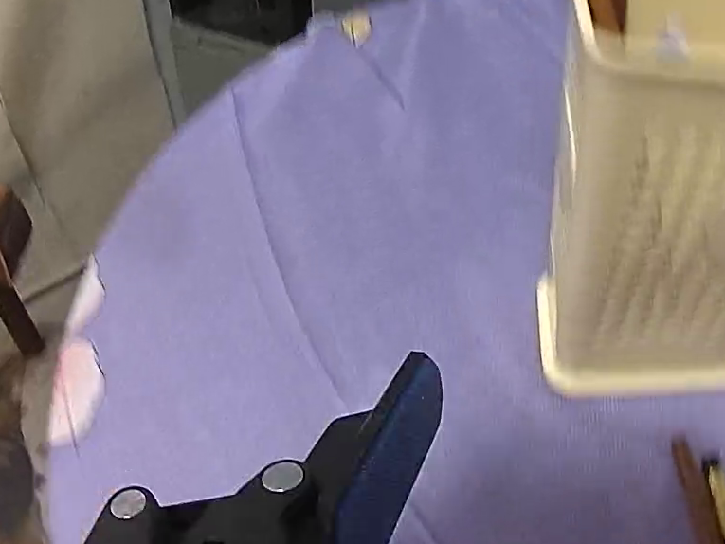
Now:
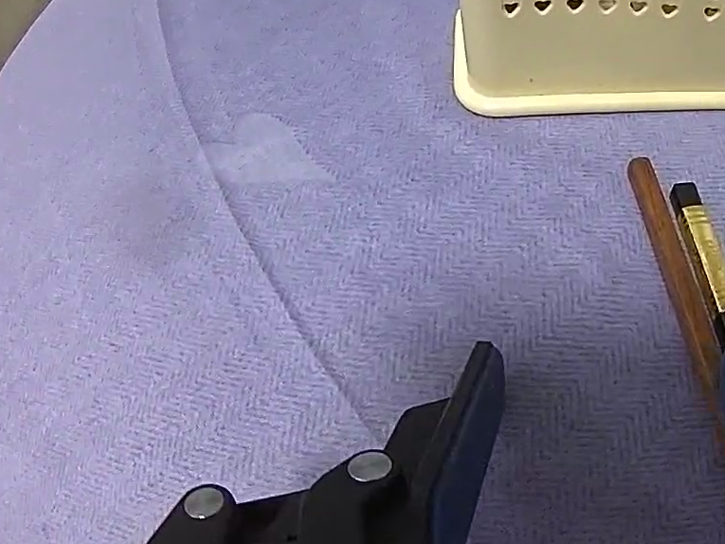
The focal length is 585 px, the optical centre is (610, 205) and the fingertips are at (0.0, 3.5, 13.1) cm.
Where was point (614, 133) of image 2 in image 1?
[662, 411]
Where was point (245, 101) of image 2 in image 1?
[366, 356]
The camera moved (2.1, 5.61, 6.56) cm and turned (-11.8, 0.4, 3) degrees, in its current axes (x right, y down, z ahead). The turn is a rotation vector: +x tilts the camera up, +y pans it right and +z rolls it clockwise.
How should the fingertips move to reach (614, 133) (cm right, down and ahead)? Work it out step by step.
Same point in image 1: (662, 411)
Lens distortion: too large to triangulate
Estimated depth ≈ 17.8 cm
Right of the camera = (x − centre x) × depth / focal length = (614 − 610) × 17.8 / 585 = 0.1 cm
Down from the camera = (y − centre y) × depth / focal length = (133 − 205) × 17.8 / 585 = -2.2 cm
Offset = (right, down, depth) − fingertips = (0.1, -2.2, 17.8) − (0.0, 3.5, 13.1) = (0.1, -5.7, 4.7) cm
Between the fingers? no
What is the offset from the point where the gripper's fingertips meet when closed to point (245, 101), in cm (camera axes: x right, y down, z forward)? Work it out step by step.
Same point in image 1: (366, 356)
Lens distortion: too large to triangulate
Estimated depth ≈ 16.5 cm
Right of the camera ≈ -12.2 cm
Down from the camera ≈ -3.4 cm
Offset = (right, down, depth) − fingertips = (-12.2, -3.4, 16.5) − (0.0, 3.5, 13.1) = (-12.2, -6.9, 3.4) cm
Between the fingers? no
